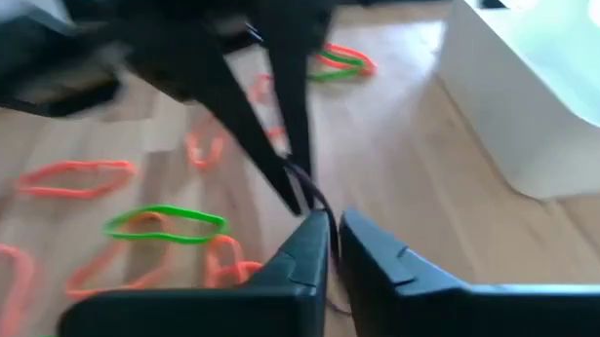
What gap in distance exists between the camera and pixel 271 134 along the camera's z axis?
26.9 centimetres

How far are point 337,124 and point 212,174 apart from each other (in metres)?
0.115

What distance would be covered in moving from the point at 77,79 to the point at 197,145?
14.5 cm

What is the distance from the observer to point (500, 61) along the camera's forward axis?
0.225 metres

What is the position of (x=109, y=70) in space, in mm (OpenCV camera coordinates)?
(-74, -38, 123)

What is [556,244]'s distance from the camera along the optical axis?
0.212 m

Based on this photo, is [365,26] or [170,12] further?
[365,26]

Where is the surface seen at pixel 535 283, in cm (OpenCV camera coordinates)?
(15.0, 7.4, 19.7)

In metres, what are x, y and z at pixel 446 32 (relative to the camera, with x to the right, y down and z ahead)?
(0.137, -0.127, 0.291)

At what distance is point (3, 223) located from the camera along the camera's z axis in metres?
0.218

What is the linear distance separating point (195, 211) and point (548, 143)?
0.236 meters

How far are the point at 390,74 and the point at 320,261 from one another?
294mm

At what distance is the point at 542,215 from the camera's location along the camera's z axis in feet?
0.740

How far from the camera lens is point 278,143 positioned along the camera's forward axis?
264 millimetres

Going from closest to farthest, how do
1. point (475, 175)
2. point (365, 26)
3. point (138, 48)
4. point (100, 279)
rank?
point (138, 48), point (100, 279), point (475, 175), point (365, 26)

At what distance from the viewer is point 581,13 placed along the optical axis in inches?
11.44

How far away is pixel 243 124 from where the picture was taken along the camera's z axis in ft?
0.368

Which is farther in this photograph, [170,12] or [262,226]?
[262,226]

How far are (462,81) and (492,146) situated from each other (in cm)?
6.6

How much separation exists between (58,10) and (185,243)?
0.299 metres

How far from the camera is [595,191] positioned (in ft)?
0.764

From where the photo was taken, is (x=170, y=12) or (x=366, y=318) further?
(x=170, y=12)

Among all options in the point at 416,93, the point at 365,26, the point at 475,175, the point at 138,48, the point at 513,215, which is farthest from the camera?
the point at 365,26
